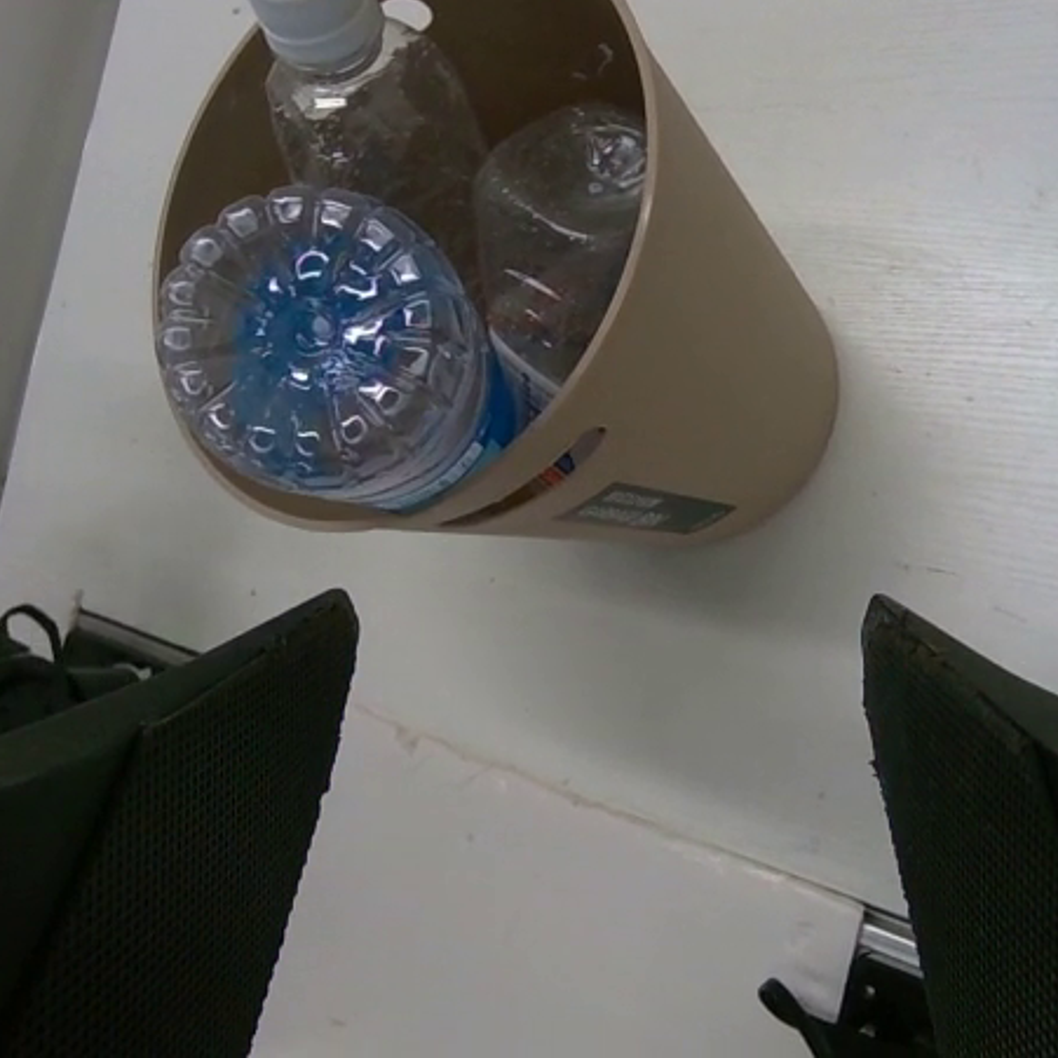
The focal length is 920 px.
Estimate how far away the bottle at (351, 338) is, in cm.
18.3
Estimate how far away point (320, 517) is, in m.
0.28
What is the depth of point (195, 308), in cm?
18.2
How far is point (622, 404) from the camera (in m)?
0.26
